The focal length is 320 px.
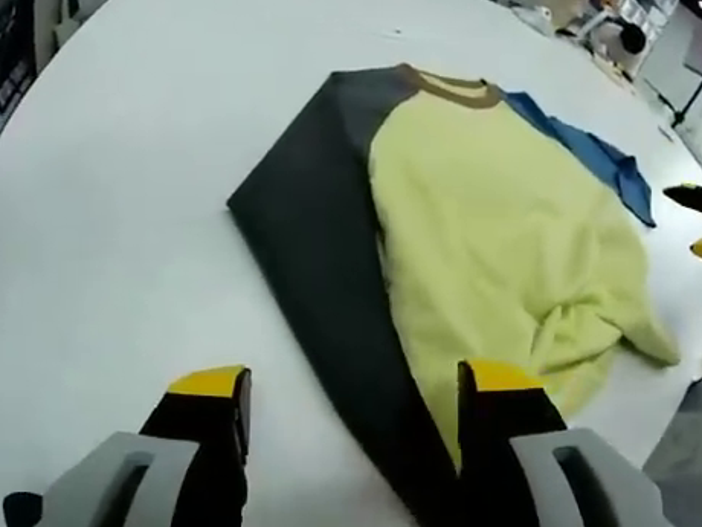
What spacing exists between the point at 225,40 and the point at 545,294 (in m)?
0.391

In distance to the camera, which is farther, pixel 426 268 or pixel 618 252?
pixel 618 252

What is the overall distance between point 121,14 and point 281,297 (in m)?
0.502

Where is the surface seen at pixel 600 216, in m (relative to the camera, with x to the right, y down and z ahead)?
(0.271, -0.041, 0.272)

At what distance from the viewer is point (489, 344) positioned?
0.175 m

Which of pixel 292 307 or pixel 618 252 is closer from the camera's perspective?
pixel 292 307

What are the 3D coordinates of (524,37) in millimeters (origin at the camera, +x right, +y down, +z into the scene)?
(462, -572, 602)

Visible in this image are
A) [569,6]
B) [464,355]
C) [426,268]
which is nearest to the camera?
[464,355]

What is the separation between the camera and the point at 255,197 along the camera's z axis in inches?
7.15

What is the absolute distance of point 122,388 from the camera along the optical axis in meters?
0.121

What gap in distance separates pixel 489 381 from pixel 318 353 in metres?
0.084

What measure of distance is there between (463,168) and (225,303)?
0.201m

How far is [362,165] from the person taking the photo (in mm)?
214

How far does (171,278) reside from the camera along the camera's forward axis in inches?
6.04

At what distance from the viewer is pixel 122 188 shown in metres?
0.168

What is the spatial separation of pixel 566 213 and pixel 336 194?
0.221m

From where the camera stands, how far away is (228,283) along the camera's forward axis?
0.161 metres

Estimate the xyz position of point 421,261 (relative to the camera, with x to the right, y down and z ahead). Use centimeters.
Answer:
(4.2, 0.0, 19.1)

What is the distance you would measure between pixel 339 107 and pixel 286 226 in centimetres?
12.1

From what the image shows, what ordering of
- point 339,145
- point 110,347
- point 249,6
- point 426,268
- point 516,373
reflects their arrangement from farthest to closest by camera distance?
1. point 249,6
2. point 339,145
3. point 426,268
4. point 110,347
5. point 516,373

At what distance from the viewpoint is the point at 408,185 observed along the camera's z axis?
0.714ft

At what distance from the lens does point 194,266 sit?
6.30 inches

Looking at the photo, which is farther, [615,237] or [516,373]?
[615,237]
